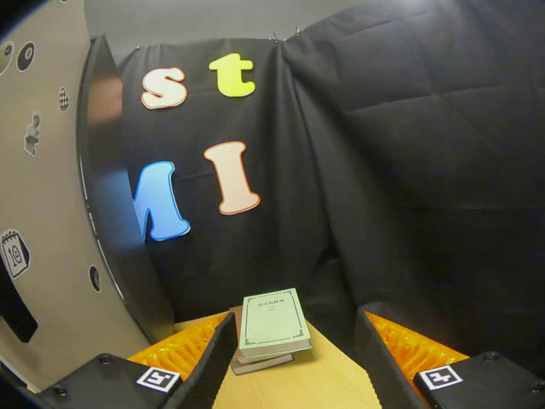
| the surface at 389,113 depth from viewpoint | 606 mm |
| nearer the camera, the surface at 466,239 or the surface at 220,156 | the surface at 466,239 |
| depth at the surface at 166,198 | 774 mm |
